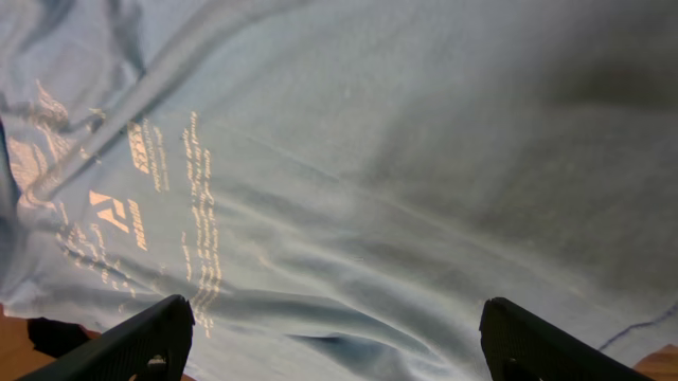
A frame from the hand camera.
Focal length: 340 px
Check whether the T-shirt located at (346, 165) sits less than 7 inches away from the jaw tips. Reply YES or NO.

YES

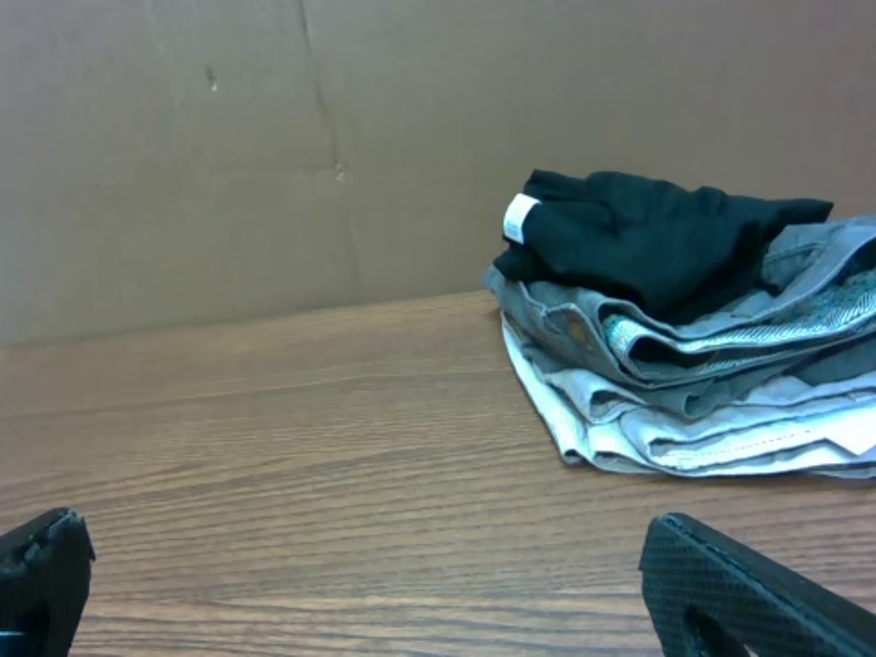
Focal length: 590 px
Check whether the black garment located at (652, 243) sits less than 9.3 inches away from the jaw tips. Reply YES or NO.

NO

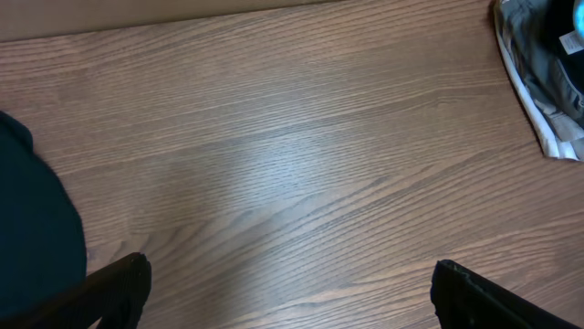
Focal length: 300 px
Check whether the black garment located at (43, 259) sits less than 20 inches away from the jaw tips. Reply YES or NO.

YES

